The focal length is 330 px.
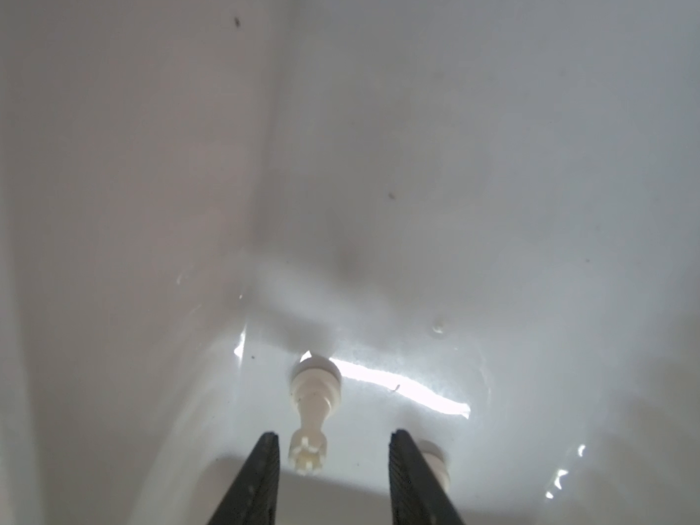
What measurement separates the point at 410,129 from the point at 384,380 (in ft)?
0.254

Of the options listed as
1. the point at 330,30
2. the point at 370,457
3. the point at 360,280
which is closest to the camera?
the point at 330,30

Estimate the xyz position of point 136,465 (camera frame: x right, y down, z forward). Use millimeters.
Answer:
(-50, 44, 75)

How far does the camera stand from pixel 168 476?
0.097 metres

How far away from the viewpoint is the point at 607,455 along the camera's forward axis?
4.84 inches

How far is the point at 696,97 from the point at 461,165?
2.35 inches

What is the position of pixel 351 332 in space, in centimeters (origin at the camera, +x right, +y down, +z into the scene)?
(0.0, 2.2, 11.2)

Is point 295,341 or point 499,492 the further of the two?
point 499,492

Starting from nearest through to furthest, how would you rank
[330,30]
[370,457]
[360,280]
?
[330,30], [360,280], [370,457]

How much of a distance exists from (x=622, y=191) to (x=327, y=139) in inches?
3.31

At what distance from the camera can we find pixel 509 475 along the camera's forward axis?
133mm

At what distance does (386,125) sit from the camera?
0.296 feet

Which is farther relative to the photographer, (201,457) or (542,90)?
(201,457)

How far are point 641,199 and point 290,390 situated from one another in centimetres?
12.1

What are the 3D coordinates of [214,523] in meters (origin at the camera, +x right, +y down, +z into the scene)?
(-0.026, 0.047, 0.063)

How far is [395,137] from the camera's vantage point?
0.299 ft

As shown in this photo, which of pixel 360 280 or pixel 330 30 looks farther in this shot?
pixel 360 280

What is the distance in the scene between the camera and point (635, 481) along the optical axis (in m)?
0.114

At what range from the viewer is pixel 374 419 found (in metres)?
0.124

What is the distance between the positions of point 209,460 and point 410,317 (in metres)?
0.092

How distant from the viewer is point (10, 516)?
0.475 ft

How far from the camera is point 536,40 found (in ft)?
0.276

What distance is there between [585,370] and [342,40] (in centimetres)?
12.3
